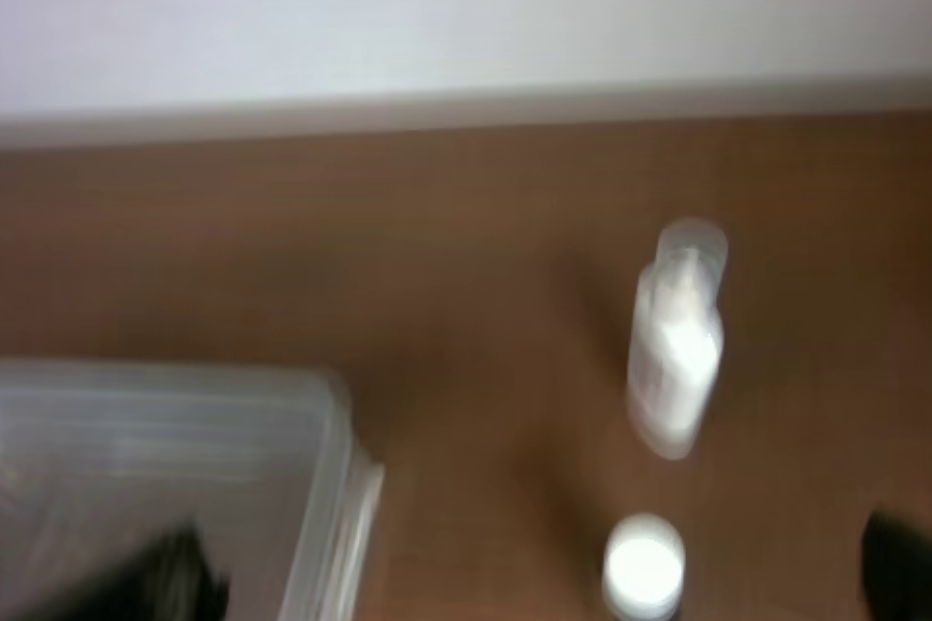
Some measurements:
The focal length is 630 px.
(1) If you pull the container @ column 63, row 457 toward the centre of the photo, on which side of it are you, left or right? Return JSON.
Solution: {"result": "right"}
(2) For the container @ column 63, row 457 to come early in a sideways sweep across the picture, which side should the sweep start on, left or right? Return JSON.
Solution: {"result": "left"}
